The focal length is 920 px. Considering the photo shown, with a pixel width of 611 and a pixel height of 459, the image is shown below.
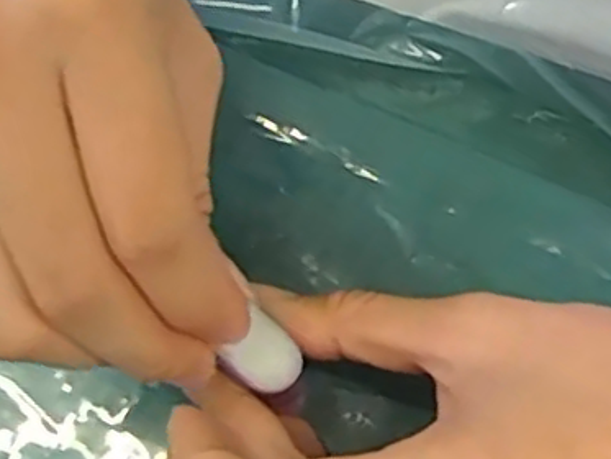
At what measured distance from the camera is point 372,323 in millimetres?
216

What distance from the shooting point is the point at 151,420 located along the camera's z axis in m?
0.25

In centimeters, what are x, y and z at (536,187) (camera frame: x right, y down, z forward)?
(6.9, -1.2, 27.7)

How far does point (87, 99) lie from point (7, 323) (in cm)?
4.8

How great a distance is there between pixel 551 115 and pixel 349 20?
0.07m

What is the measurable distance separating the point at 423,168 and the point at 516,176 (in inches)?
1.11

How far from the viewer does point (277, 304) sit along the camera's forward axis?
0.23 metres

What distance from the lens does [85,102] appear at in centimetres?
17.0

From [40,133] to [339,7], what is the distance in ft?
0.35

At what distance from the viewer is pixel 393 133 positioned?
0.28m

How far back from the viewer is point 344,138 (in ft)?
0.94

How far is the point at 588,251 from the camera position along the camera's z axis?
0.27 m

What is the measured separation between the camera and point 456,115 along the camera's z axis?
0.930 feet

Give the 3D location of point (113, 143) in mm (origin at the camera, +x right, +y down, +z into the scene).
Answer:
(-35, -16, 171)

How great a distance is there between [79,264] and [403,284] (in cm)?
13.3

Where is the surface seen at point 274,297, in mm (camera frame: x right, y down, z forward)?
(-8, 17, 229)

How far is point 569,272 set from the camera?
0.886 ft

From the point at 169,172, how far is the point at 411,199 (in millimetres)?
125
